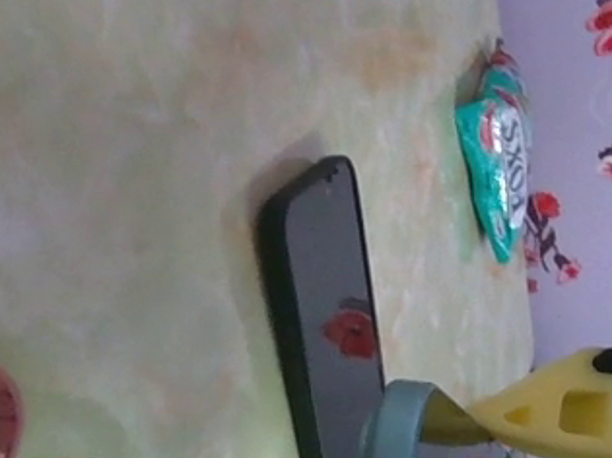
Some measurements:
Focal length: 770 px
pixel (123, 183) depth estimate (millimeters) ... 205
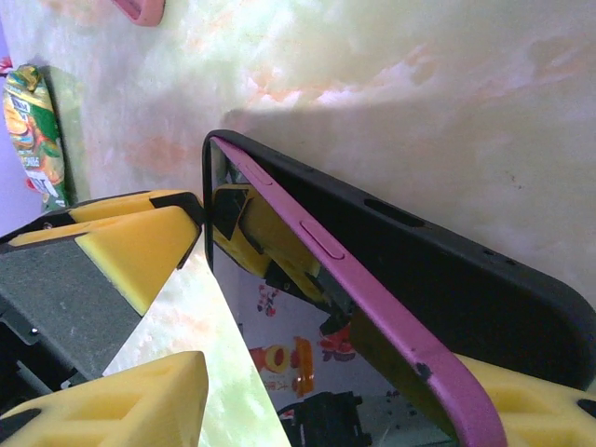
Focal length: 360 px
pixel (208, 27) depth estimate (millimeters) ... 159
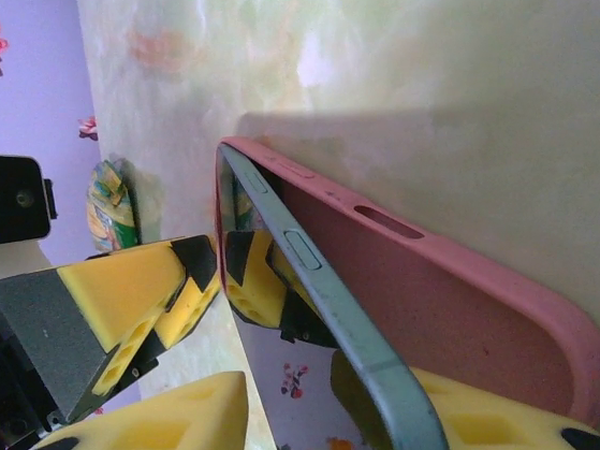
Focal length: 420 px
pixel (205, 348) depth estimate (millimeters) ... 271
